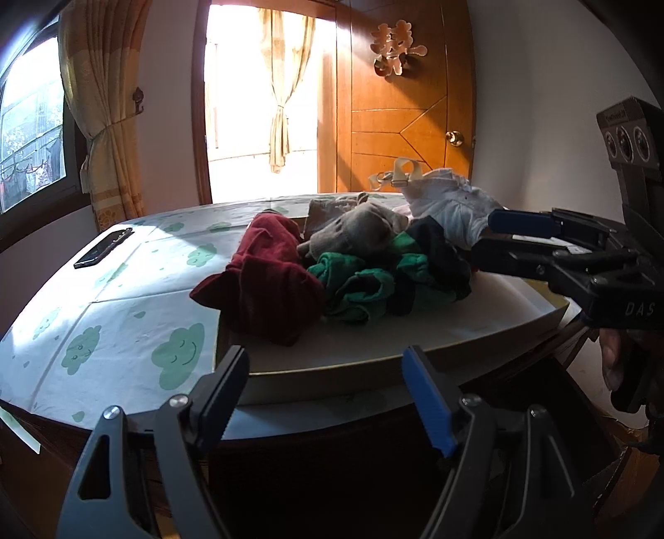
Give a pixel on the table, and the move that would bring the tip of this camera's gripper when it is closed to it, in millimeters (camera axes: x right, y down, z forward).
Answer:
[125,331], offset (-185, 11, 48)

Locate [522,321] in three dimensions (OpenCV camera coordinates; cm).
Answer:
(19.2, 3.7, 19.0)

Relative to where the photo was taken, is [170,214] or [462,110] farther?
[462,110]

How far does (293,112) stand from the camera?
2.379m

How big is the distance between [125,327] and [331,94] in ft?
5.051

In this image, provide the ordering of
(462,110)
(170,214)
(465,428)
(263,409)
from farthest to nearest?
(462,110) → (170,214) → (263,409) → (465,428)

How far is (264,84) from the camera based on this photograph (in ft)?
6.693

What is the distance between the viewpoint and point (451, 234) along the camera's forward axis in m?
0.217

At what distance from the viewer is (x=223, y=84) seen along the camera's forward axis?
1.820 meters

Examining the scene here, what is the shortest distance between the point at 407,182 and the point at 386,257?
11.1 centimetres

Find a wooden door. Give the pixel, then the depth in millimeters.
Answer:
(398, 124), 968 millimeters

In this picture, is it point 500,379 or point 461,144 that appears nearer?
point 500,379

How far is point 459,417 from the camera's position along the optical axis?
0.065m

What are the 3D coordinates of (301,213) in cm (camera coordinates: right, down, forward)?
(-4.5, -13.1, 46.4)

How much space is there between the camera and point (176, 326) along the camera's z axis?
19.0cm

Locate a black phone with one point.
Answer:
[104, 248]

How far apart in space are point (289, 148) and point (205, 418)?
297.6cm

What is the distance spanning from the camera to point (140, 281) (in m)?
0.253

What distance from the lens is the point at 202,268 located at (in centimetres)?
27.8

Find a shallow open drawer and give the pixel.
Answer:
[443,328]

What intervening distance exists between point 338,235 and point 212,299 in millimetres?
108
